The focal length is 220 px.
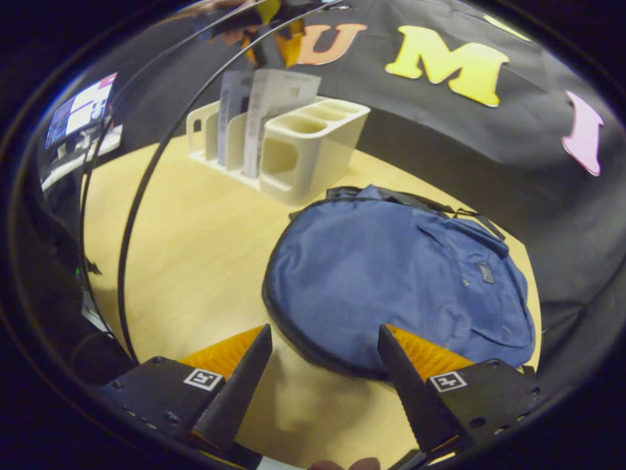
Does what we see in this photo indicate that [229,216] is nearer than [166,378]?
No

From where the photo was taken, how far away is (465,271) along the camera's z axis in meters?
0.278

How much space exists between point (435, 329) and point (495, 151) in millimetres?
605

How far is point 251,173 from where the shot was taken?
17.30 inches

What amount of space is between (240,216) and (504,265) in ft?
1.673

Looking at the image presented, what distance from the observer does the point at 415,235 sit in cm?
30.5

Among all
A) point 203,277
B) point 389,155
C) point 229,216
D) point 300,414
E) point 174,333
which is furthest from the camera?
point 389,155

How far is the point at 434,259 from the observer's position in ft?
0.907

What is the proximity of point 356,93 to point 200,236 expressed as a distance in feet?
2.383

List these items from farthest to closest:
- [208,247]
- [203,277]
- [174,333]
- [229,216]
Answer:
1. [229,216]
2. [208,247]
3. [203,277]
4. [174,333]

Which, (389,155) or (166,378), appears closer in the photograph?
(166,378)

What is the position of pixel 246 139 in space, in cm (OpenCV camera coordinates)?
(-13.3, -21.9, 39.0)

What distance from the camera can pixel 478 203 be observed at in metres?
0.554

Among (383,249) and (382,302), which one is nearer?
(382,302)

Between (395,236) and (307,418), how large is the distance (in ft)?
0.958

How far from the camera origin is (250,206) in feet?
1.308

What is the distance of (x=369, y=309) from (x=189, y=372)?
0.196 metres

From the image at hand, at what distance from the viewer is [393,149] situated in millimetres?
658

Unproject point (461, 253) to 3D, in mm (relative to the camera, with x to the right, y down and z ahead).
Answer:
(246, 29, 305)

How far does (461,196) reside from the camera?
1.929 ft

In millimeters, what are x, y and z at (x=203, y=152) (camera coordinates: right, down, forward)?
(-314, -275, 535)

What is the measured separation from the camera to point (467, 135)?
1.532ft

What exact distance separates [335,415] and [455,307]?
20.7 centimetres
